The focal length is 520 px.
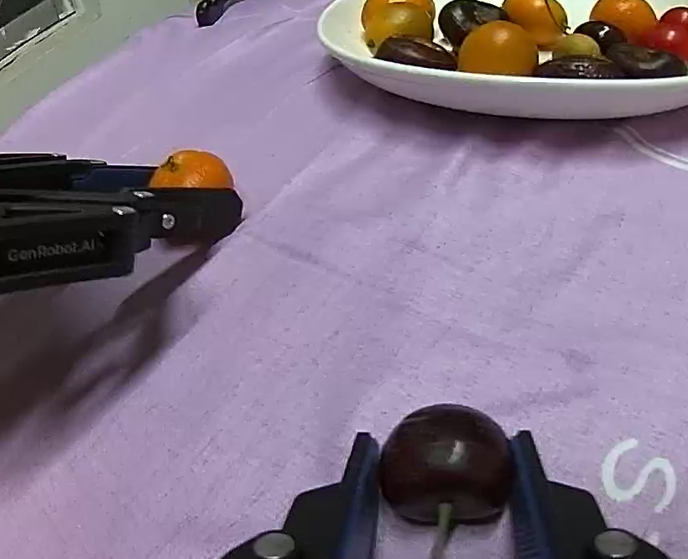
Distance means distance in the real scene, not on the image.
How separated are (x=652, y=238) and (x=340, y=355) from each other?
0.377 feet

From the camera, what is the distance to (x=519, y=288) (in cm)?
15.7

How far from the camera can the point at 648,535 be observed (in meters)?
0.096

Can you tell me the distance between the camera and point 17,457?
0.514ft

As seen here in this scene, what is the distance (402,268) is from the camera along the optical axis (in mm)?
174

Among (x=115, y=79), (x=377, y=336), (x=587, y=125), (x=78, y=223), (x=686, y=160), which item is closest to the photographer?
(x=78, y=223)

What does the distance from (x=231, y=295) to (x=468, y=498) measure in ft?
0.378

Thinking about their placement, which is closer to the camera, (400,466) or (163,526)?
(400,466)

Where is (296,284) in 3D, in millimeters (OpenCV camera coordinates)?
(-17, 1, 181)

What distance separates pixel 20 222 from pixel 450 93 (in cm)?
16.7

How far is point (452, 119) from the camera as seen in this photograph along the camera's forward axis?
0.233 m

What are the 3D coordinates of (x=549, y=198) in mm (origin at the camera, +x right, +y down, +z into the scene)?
(77, -32, 183)

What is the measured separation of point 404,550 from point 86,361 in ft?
0.454

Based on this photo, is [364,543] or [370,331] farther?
[370,331]

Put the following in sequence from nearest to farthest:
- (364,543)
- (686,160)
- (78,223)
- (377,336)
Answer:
(364,543), (78,223), (377,336), (686,160)

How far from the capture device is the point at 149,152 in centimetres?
28.7

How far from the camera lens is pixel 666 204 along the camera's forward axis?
0.168 m

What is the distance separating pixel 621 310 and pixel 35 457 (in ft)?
0.674

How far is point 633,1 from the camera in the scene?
0.229 meters

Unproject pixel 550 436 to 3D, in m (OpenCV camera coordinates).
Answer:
(0.052, 0.040, 0.121)

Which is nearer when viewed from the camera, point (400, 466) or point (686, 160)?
point (400, 466)

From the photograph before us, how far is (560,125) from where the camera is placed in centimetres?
21.5

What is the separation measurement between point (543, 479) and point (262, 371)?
9.3cm
